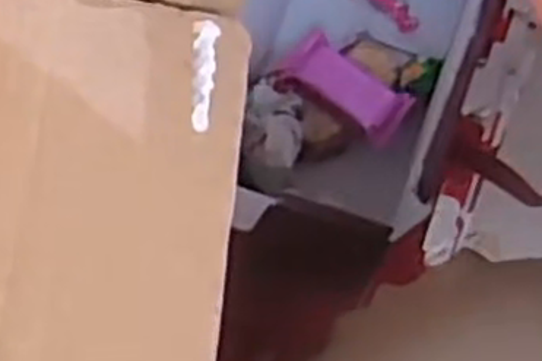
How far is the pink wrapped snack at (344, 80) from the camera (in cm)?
70.7
